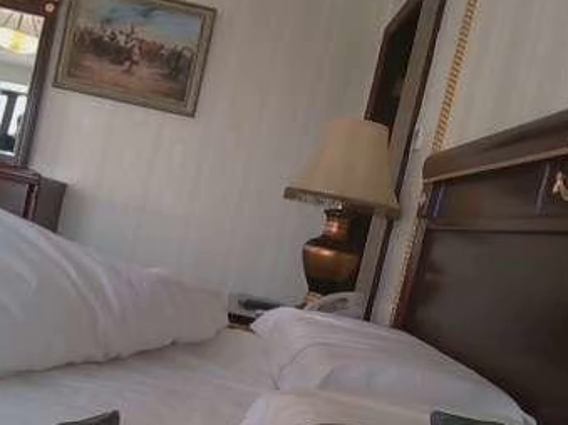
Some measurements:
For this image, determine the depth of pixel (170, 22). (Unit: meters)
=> 3.72
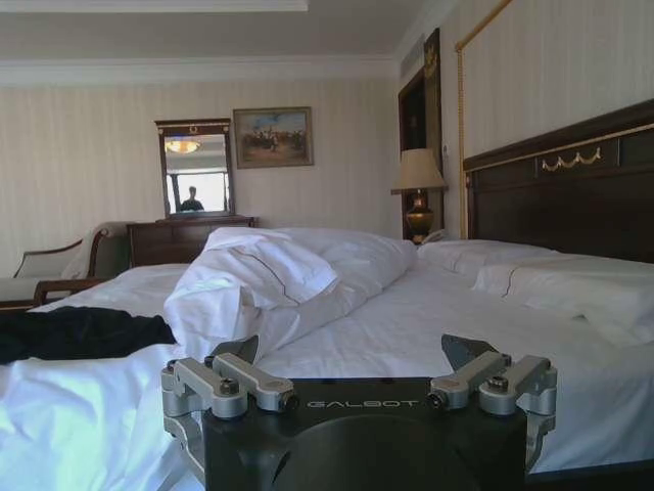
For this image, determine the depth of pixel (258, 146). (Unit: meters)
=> 4.21
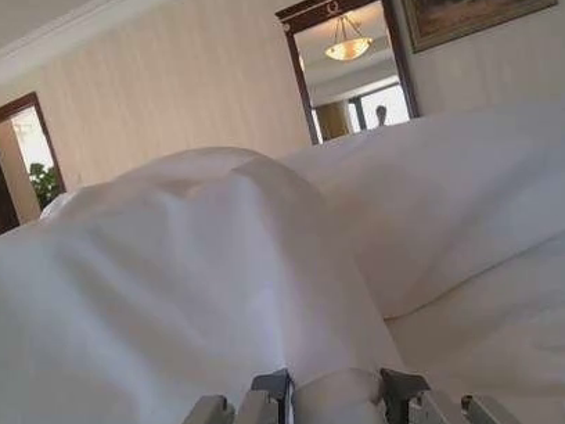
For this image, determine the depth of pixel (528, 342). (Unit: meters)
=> 0.34
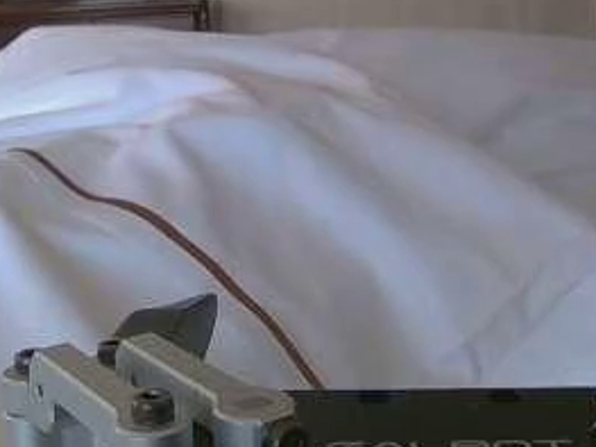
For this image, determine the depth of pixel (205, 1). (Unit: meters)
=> 3.10
